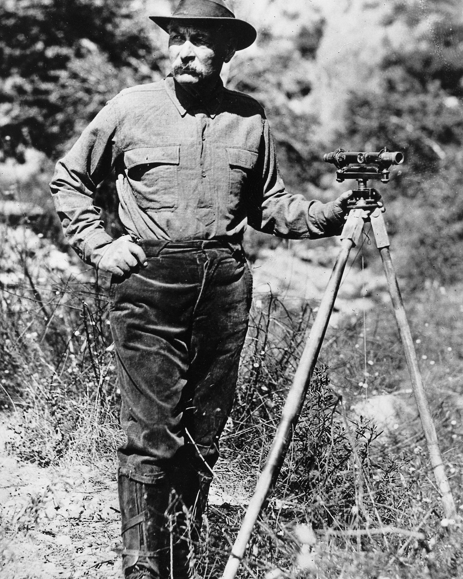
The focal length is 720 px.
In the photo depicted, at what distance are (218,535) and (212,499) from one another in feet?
1.30

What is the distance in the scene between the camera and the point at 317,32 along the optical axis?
698cm

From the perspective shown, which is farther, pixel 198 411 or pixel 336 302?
pixel 336 302

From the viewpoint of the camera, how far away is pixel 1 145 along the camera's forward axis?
218 inches

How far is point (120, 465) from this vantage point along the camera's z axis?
2.63m

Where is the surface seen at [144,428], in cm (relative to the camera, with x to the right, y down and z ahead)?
(-31, 50, 255)

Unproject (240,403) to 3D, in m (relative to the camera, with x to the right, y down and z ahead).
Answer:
(0.05, 0.61, 3.80)

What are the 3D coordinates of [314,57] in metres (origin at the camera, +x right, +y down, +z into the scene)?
(0.80, -2.23, 6.91)

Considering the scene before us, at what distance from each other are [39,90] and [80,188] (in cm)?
301

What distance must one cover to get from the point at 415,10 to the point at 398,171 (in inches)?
190

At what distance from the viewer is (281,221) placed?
2.82 m

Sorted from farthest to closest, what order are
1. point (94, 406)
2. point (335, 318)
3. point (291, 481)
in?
point (335, 318) → point (94, 406) → point (291, 481)

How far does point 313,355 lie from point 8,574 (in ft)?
4.86

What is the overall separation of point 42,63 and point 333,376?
312 centimetres

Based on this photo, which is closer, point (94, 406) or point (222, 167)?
point (222, 167)

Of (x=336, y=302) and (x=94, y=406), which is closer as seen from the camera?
(x=94, y=406)

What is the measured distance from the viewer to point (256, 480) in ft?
11.3

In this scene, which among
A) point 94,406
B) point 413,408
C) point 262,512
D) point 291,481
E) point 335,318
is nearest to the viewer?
point 262,512

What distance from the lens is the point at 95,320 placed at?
3.83 metres

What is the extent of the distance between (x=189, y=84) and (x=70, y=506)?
1959 millimetres

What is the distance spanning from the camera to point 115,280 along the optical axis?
2.64 m

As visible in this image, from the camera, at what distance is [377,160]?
256cm

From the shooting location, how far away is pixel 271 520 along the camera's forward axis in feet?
8.80
